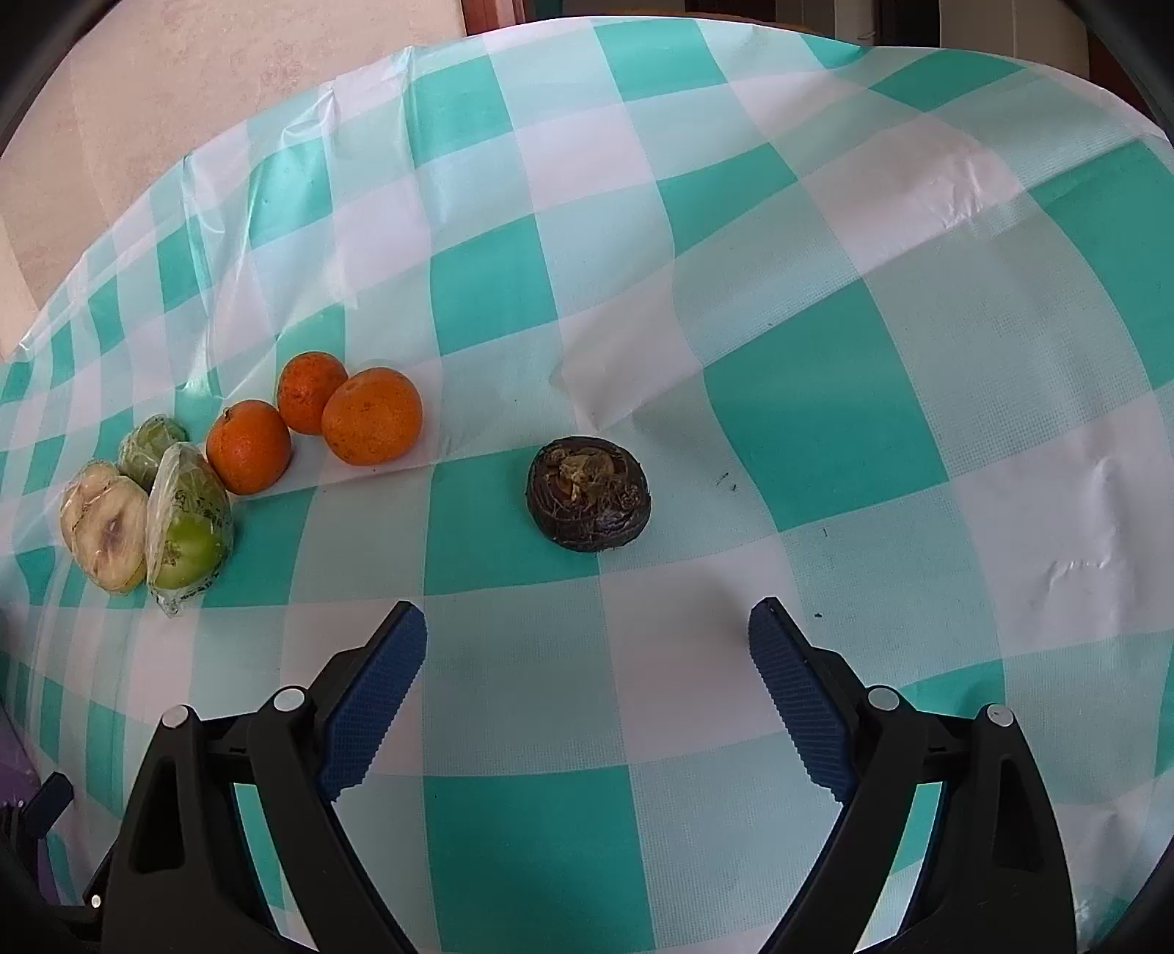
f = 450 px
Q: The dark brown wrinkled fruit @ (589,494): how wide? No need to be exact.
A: 4 cm
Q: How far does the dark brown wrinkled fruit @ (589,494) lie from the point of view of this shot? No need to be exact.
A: 13 cm
